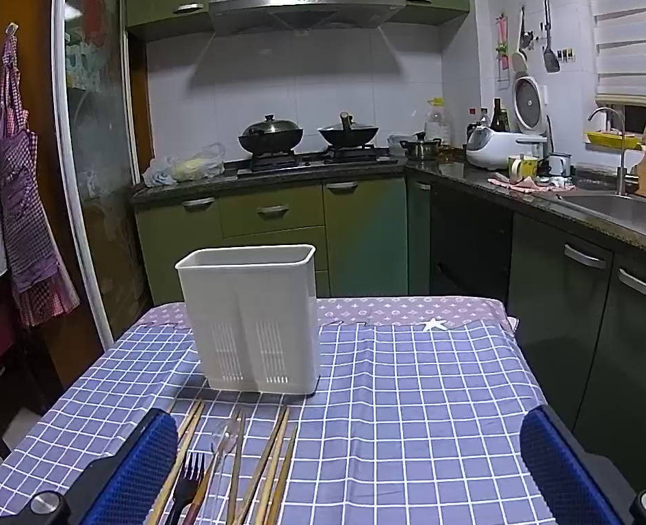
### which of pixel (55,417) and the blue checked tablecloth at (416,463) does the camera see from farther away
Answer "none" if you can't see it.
Pixel (55,417) is further away.

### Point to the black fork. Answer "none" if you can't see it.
(173,524)

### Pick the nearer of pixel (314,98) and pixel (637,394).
Pixel (637,394) is nearer the lens.

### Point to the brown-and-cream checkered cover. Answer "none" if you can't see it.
none

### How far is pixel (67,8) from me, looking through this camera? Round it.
About 110 cm from the camera.

